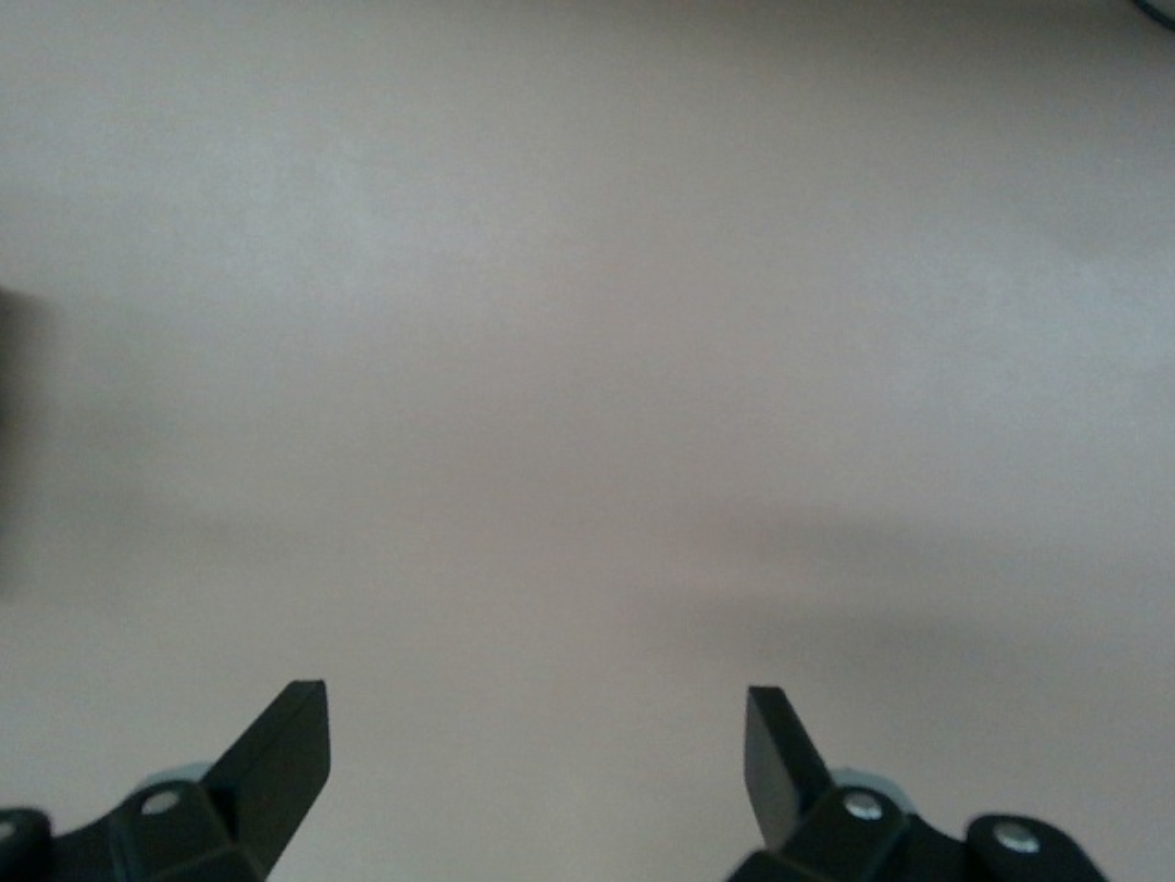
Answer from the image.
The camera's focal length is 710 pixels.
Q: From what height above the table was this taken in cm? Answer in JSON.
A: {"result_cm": 53.7}
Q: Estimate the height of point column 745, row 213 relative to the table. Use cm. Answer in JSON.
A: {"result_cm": 0.0}
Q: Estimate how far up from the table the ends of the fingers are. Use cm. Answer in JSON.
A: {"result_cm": 38.3}
